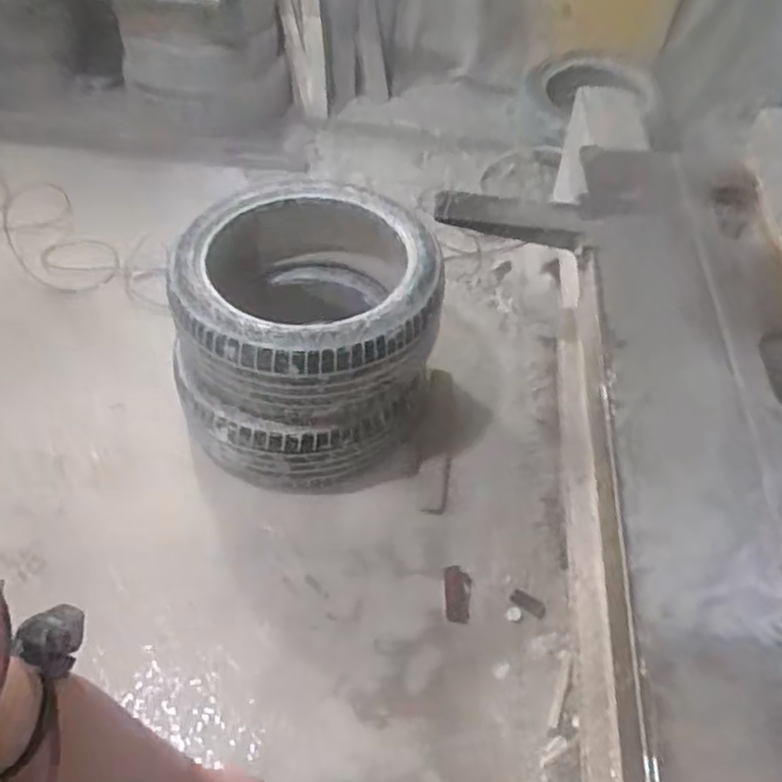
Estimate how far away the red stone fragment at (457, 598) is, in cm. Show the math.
Opposite edges: (457, 565), (457, 623)
Actual size ~ 13.2 cm
Size in the image = 623 - 565 = 58 px
Focal length ~ 700 px
Distance = focal length * actual size / size in the image = 700 * 13.2 / 58 = 159.3 cm
